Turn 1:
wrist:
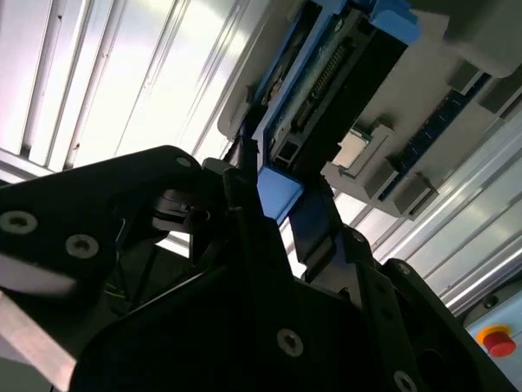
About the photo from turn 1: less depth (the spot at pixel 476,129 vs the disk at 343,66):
The disk at 343,66
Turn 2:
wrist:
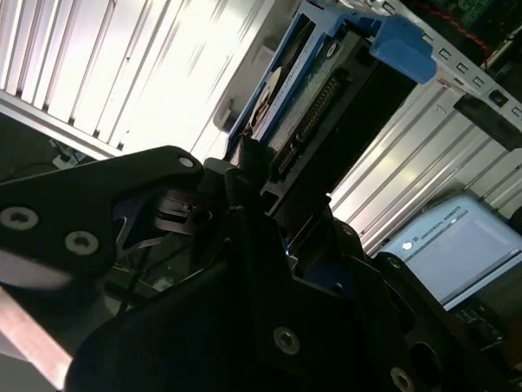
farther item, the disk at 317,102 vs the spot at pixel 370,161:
The spot at pixel 370,161
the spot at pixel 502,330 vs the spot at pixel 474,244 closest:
The spot at pixel 474,244
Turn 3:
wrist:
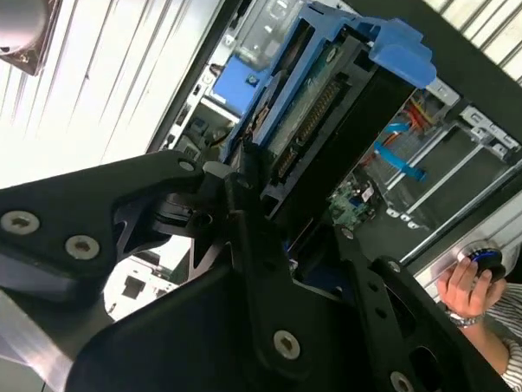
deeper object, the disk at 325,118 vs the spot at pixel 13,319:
The disk at 325,118
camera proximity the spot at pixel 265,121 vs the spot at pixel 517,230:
The spot at pixel 265,121
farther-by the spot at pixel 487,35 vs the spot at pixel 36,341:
38.9 cm
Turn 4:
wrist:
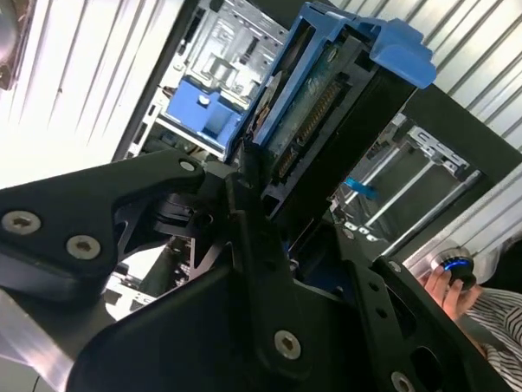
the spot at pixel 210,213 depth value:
11.4 cm
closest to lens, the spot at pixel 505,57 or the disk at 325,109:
The disk at 325,109
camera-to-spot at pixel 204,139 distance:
35.6 cm
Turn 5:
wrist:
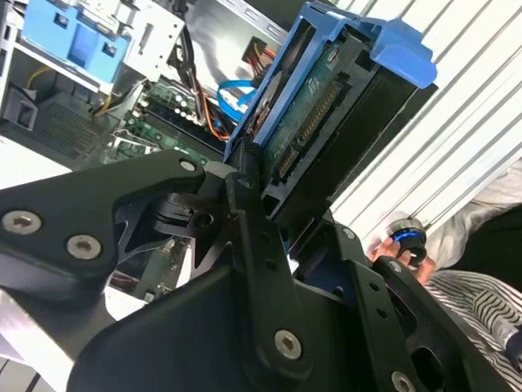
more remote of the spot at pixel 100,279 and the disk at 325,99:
The disk at 325,99
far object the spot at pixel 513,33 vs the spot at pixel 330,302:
The spot at pixel 513,33
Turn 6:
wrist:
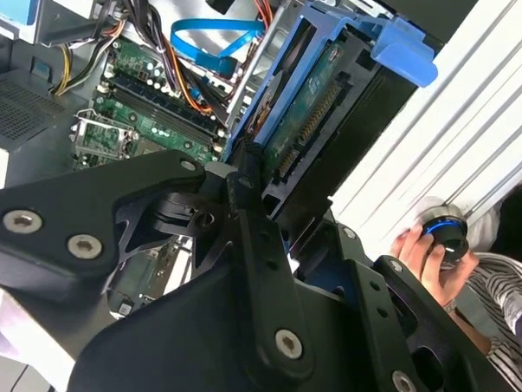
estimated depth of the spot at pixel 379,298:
8.8 cm
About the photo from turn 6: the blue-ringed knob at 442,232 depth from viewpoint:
46.7 cm
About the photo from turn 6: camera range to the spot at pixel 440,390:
8.6 cm
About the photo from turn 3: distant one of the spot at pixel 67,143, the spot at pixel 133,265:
The spot at pixel 67,143
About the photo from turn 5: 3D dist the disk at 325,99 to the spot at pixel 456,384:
8.6 cm
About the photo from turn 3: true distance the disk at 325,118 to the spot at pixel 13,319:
9.7 cm
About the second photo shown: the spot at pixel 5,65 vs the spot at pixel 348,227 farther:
The spot at pixel 5,65
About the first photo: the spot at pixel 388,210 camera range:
34.4 cm
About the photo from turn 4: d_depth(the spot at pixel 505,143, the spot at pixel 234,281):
26.2 cm
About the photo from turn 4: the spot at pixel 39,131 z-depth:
53.1 cm
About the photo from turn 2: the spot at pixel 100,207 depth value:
7.7 cm
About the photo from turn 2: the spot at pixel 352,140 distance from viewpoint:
11.3 cm
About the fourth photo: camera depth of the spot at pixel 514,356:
85.1 cm
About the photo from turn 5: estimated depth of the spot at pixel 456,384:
8.4 cm
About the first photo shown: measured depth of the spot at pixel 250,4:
25.3 cm
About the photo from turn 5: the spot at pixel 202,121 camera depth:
46.1 cm
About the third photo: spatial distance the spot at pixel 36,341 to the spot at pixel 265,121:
12.9 cm
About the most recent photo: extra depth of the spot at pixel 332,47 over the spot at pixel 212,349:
5.5 cm
